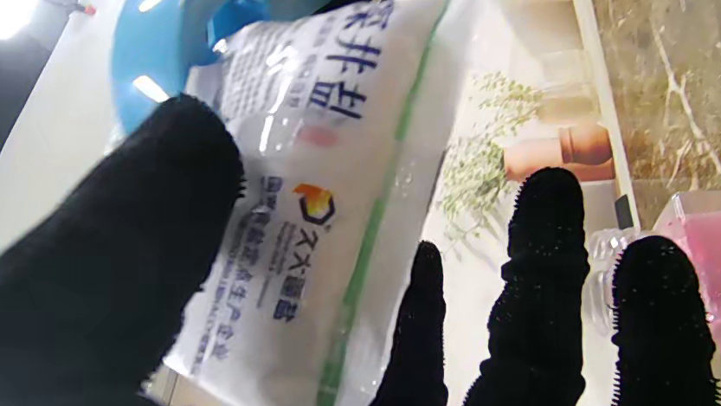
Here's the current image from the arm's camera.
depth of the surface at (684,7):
41.1 centimeters
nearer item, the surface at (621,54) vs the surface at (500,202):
the surface at (621,54)
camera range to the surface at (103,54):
114.3 centimeters
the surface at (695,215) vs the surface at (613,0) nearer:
the surface at (695,215)
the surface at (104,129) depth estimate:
101.3 centimeters
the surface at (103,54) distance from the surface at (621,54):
110.3 centimeters
